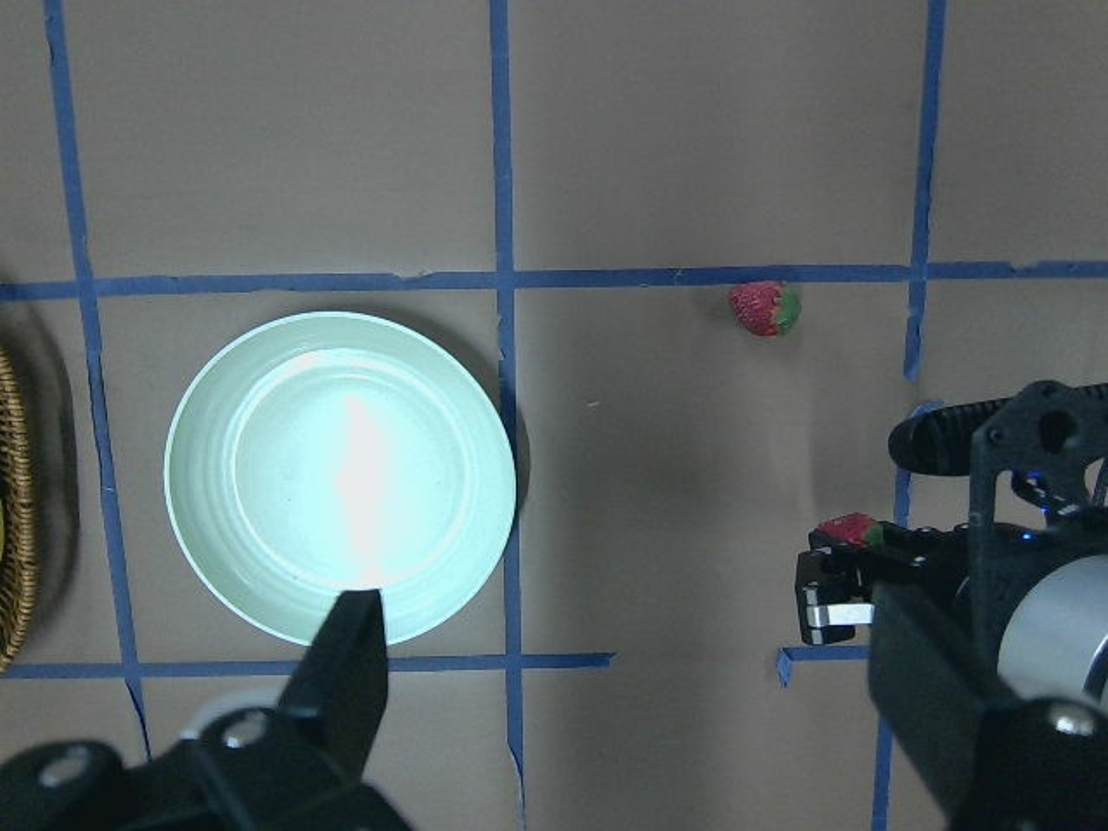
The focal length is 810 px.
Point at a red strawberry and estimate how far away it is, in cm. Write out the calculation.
Pixel: (767, 307)
Opposite edges: (733, 308), (798, 308)
Size in pixels = 798 - 733 = 65 px
Actual size ~ 3.5 cm
Distance = focal length * actual size / size in pixels = 810 * 3.5 / 65 = 43.6 cm
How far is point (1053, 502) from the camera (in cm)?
28.1
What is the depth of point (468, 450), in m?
0.47
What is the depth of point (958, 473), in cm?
29.6
